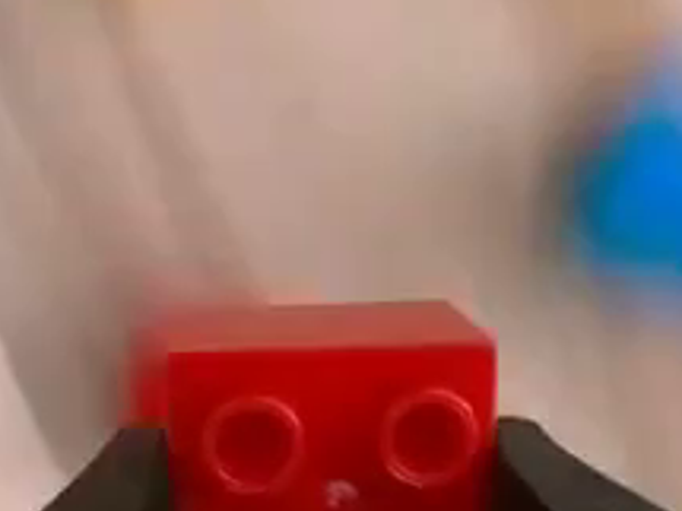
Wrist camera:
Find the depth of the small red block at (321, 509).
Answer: 97 mm.
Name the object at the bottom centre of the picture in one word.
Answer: Brick
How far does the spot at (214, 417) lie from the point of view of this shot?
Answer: 93 mm.
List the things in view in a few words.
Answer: Red toy brick, dark gripper jaws, blurry blue object, pale surface
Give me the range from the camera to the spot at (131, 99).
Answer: I'd estimate 219 mm.
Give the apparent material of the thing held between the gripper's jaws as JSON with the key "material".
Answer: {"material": "plastic"}
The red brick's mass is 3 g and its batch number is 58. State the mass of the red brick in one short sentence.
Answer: The red brick's mass is 3 g.
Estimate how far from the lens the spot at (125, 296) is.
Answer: The camera is 217 mm from the spot at (125, 296).
